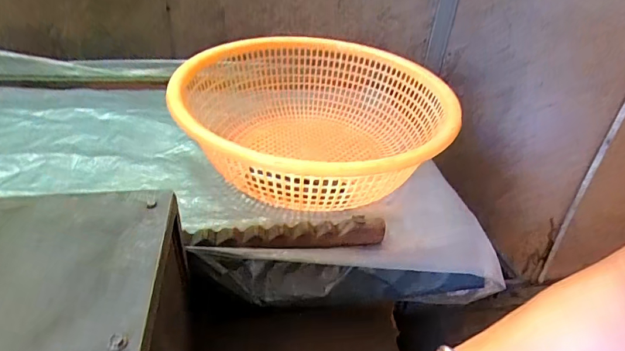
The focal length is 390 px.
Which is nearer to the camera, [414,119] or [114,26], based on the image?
[414,119]

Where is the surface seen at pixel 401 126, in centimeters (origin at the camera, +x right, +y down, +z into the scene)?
(15.4, -8.5, 67.9)

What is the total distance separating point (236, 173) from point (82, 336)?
26.0 cm

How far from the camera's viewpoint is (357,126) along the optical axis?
73.5cm

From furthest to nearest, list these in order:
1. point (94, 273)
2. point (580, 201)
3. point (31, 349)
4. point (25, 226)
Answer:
point (580, 201), point (25, 226), point (94, 273), point (31, 349)

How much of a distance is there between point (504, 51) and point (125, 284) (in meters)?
0.999

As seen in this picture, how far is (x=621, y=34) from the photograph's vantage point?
100.0cm

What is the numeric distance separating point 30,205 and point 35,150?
10.90 inches

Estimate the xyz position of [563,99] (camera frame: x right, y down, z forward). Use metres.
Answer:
(0.685, -0.208, 1.070)

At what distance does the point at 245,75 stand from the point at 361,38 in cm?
32.2

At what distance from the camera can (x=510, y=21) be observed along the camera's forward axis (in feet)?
3.080

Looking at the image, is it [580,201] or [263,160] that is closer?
[263,160]

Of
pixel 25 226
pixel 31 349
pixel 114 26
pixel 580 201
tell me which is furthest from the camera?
pixel 580 201

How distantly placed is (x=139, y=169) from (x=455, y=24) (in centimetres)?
78.6

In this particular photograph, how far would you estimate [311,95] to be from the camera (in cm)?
77.4

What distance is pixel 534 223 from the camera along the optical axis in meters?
1.399

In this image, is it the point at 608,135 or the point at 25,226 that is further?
the point at 608,135

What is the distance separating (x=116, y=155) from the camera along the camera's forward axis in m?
0.596

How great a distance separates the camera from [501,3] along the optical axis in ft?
3.038

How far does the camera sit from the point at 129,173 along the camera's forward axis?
572 mm

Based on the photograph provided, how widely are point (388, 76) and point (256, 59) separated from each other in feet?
0.788

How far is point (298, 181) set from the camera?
45.7cm

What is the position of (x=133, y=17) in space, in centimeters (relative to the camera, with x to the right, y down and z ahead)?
(-36.4, -32.1, 79.9)
